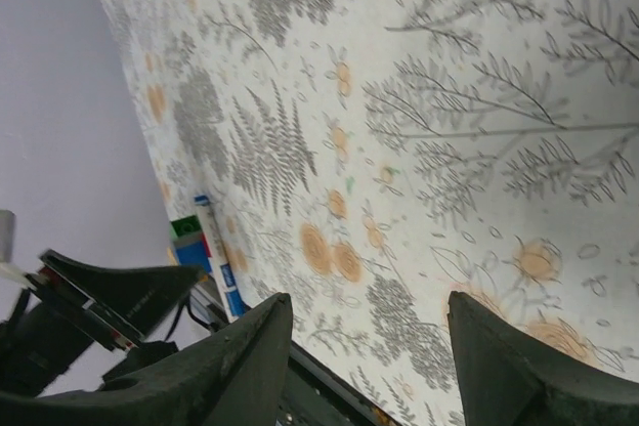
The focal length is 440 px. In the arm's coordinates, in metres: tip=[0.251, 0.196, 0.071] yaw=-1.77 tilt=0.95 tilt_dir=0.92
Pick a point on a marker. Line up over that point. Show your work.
Marker: at (221, 270)
Where the gripper would land: (496, 239)
Error right in the picture ≈ -0.348 m
Error up in the picture ≈ -0.181 m
Picture right, in the arm's axes = (cos(yaw), sin(yaw)) = (cos(-1.77), sin(-1.77)) = (-0.198, -0.980)
Picture up, in the arm's axes = (-sin(yaw), cos(yaw)) = (0.980, -0.198)
Move = error right × picture right + error up × picture up = -0.348 × (-0.198, -0.980) + (-0.181) × (0.980, -0.198) = (-0.108, 0.377) m
Goal = tip + move = (0.251, 0.196) + (-0.108, 0.377) = (0.143, 0.573) m
Length of the move = √((-0.108)² + 0.377²) = 0.392 m
Lined up already (within 0.02 m)? 0.392 ≥ 0.02, so no
